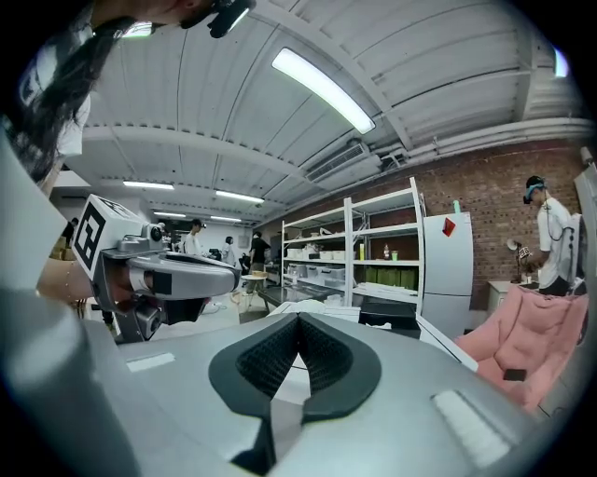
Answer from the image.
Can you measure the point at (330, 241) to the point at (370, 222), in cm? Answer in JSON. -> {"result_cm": 101.3}
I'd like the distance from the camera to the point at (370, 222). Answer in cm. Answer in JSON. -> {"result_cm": 244.2}
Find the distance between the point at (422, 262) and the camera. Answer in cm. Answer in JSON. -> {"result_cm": 123.3}
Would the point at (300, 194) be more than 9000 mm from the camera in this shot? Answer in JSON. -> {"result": false}
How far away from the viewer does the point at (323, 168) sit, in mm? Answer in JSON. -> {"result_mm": 2400}
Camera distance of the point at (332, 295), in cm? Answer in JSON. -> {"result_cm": 236.8}
